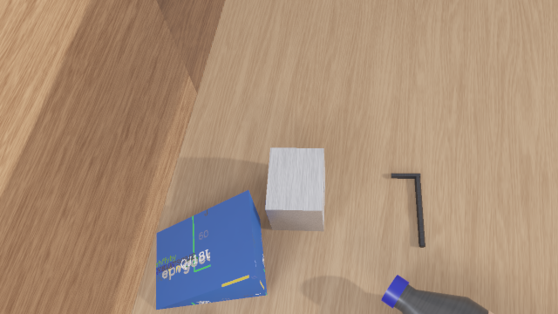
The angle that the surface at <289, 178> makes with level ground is 0°.
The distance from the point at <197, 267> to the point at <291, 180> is 0.132 m.
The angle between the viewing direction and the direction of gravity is 28°.
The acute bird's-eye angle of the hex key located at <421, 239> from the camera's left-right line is 87°.
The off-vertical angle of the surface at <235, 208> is 56°.
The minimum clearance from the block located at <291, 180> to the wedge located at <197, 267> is 0.013 m.
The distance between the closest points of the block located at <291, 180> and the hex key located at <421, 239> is 0.076 m.
